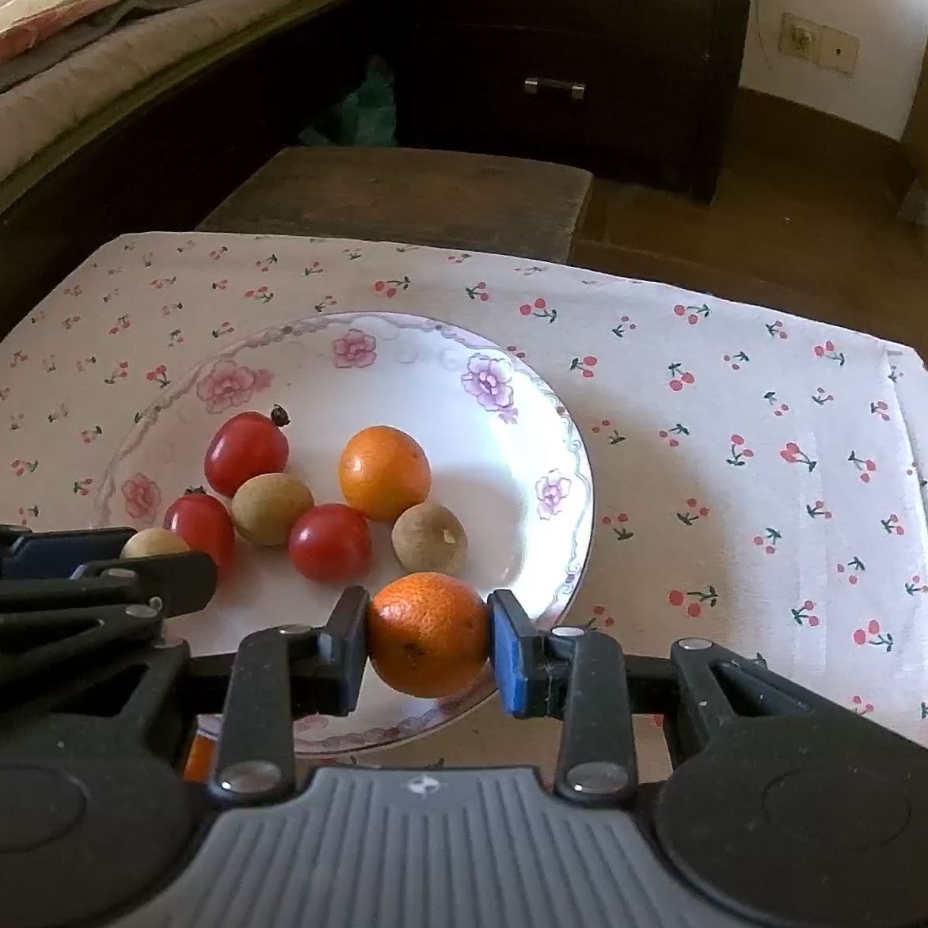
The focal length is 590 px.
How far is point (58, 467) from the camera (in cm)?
26.0
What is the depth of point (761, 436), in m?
0.23
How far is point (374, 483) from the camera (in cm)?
20.4
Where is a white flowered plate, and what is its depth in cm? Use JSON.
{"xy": [503, 446], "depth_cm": 22.7}
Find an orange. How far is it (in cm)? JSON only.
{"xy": [427, 625], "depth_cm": 12.8}
